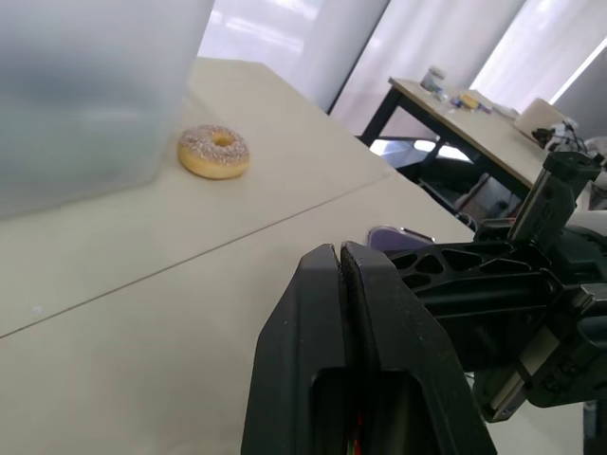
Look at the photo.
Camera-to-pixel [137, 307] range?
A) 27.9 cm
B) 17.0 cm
A
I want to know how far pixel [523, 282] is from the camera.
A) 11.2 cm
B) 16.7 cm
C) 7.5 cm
A
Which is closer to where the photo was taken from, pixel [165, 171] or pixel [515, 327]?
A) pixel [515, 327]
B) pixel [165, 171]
A
